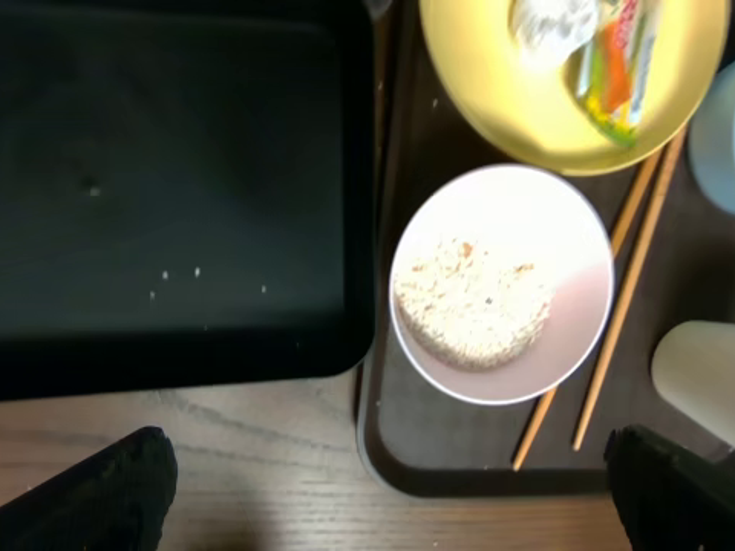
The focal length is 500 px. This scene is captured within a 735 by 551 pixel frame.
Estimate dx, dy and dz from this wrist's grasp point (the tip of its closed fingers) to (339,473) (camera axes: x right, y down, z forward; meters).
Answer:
(-0.019, 0.082, 0.196)

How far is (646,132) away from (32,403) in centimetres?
36.8

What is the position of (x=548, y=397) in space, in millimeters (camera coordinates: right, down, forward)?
(113, 76, 304)

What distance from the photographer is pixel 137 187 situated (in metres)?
0.249

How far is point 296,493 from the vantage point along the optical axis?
0.288 m

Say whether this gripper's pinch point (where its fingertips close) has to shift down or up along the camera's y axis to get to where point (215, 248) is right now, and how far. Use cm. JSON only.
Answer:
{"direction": "up", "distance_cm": 4.8}

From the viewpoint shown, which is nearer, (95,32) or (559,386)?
(95,32)

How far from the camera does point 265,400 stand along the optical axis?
0.913ft

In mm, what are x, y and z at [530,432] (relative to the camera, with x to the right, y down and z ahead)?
(102, 98, 305)

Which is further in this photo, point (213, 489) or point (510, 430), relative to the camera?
point (510, 430)

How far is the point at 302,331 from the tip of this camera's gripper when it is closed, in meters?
0.183

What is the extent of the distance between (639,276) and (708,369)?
0.068 m

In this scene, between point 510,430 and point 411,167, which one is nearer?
point 411,167

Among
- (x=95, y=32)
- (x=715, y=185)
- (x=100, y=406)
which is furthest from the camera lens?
(x=715, y=185)

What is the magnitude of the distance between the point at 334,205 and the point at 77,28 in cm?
14.6

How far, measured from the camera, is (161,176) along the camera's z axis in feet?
0.822

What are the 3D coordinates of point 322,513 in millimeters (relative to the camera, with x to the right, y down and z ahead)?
(-26, 140, 293)

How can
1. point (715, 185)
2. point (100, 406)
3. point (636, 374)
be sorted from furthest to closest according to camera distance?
point (636, 374), point (715, 185), point (100, 406)

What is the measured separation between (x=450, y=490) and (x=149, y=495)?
246 mm

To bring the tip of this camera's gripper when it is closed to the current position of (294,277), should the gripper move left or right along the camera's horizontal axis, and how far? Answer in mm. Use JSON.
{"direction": "left", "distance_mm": 42}

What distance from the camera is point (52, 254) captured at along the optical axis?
0.247 meters

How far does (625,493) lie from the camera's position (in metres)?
0.086

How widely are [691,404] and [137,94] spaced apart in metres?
0.344

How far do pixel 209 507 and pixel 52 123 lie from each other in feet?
0.703

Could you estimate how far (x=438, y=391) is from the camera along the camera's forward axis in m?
0.293

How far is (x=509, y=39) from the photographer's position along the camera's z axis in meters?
0.273

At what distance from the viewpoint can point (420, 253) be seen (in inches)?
10.76
